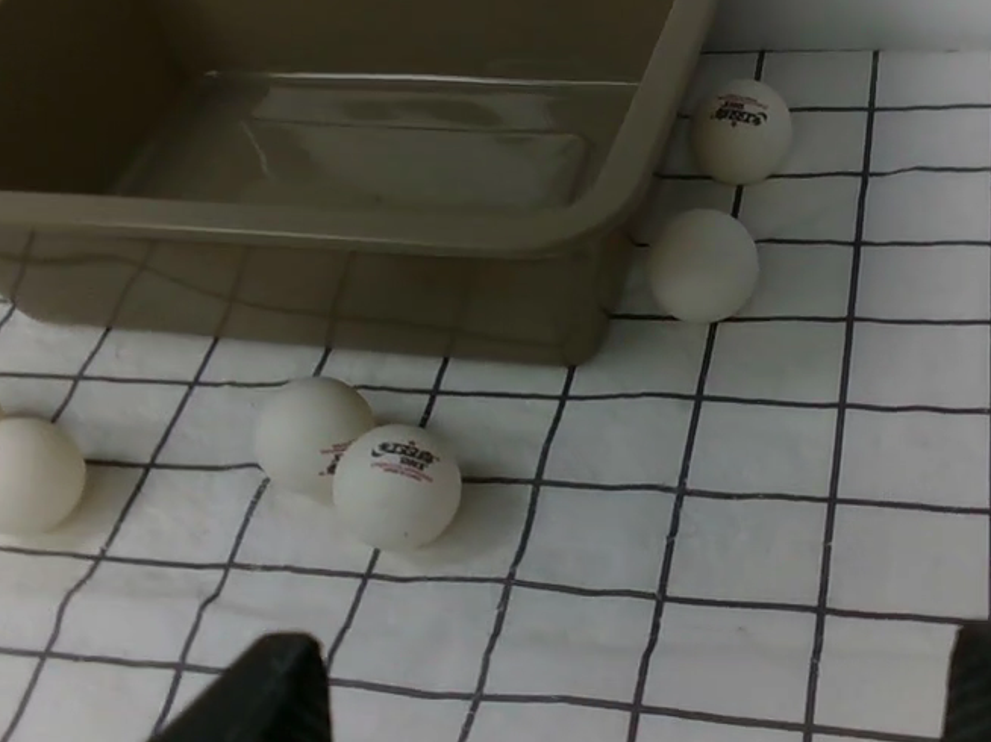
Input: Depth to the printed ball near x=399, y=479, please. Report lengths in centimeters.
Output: 41.9 centimeters.
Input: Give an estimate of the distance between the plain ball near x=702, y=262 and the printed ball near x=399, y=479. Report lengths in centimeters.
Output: 13.3 centimeters.
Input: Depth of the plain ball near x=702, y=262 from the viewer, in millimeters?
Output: 476 millimeters.
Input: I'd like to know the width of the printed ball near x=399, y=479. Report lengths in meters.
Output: 0.039 meters.
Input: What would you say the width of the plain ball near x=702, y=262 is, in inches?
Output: 1.5 inches.
